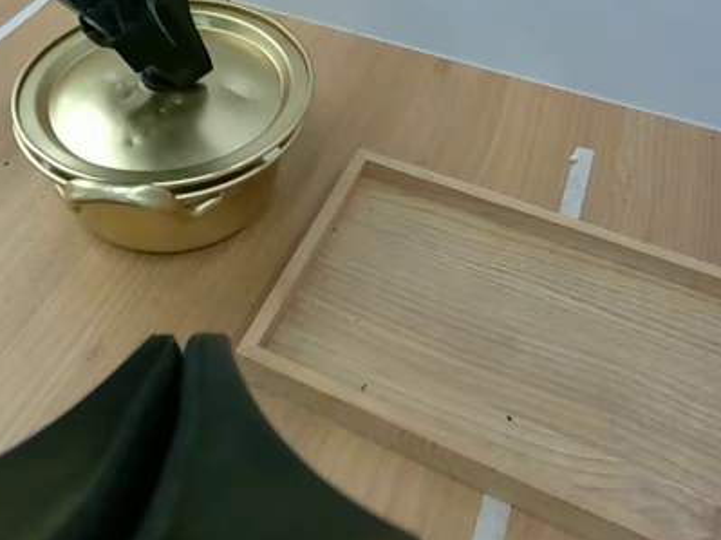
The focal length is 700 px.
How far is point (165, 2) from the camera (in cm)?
33.5
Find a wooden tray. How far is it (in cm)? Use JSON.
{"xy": [631, 391], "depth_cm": 33.6}
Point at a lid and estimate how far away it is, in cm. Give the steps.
Pixel: (85, 114)
Edge pixels: (19, 139), (306, 58)
Apparent span = √((306 - 19)² + (139 - 58)²) = 298 px
Physical span ≈ 16.8 cm
Depth = focal length · physical span / apparent span = 700 · 16.8 / 298 = 39.5 cm
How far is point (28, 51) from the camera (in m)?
0.55
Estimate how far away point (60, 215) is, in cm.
43.0
